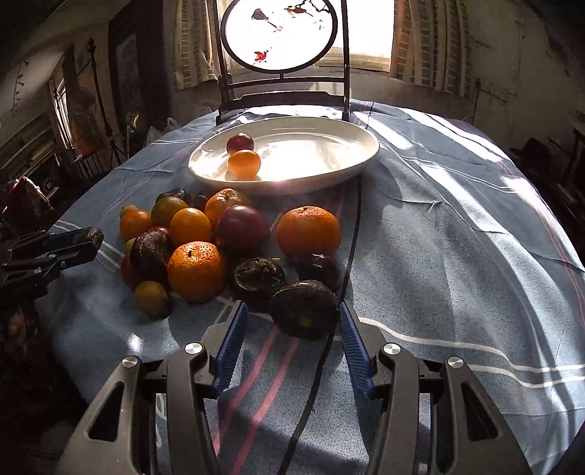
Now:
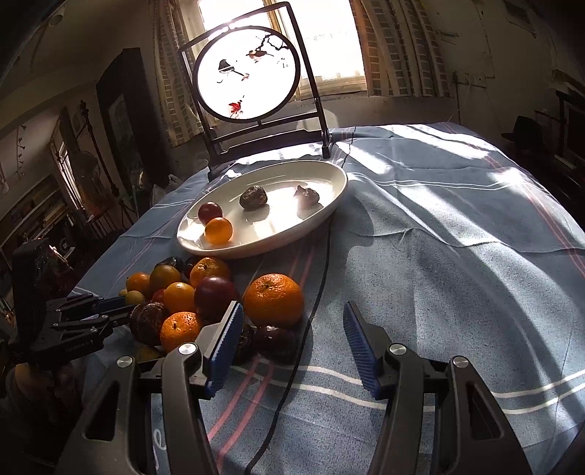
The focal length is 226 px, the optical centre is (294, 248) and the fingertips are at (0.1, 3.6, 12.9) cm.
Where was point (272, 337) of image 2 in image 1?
[321, 266]
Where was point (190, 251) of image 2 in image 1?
[206, 182]
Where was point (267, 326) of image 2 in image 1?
[313, 254]
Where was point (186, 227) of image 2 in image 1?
[199, 158]
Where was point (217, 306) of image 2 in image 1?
[243, 238]
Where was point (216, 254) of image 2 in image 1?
[239, 186]
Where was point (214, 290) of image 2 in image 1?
[241, 219]
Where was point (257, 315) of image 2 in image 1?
[297, 244]
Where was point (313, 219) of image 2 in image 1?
[345, 171]
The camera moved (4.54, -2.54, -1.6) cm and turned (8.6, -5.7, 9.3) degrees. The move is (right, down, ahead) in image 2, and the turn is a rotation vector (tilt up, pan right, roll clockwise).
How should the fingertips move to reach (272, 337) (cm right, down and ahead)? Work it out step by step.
Same point in image 1: (321, 266)
Lens distortion: small
Corrected for the turn = (321, 266) rotated by (-8.6, 5.7, -9.3) degrees = (350, 295)
Parallax in x = 350 - 272 = 78 px
Pixels from centre = 350 - 294 = 56 px
Depth = (focal length × move right - pixels from centre × move ahead) / parallax = (226 × 4.54 - 56 × (-1.6)) / 78 = (1026.04 - (-89.6)) / 78 = 1115.64 / 78 = 14.3 cm
Right of the camera ≈ -1.5 cm
Down from the camera ≈ 6.0 cm
Offset = (right, down, depth) - fingertips = (-1.5, 6.0, 14.3) - (0.1, 3.6, 12.9) = (-1.6, 2.4, 1.4) cm
Between the fingers? no
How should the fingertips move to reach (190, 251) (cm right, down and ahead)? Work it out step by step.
Same point in image 1: (206, 182)
Lens distortion: small
Corrected for the turn = (206, 182) rotated by (-8.6, 5.7, -9.3) degrees = (227, 231)
Parallax in x = 227 - 190 = 37 px
Pixels from centre = 227 - 294 = -67 px
Depth = (focal length × move right - pixels from centre × move ahead) / parallax = (226 × 4.54 - (-67) × (-1.6)) / 37 = (1026.04 - 107.2) / 37 = 918.84 / 37 = 24.8 cm
Right of the camera ≈ -12.4 cm
Down from the camera ≈ 0.3 cm
Offset = (right, down, depth) - fingertips = (-12.4, 0.3, 24.8) - (0.1, 3.6, 12.9) = (-12.5, -3.3, 11.9) cm
Between the fingers? no
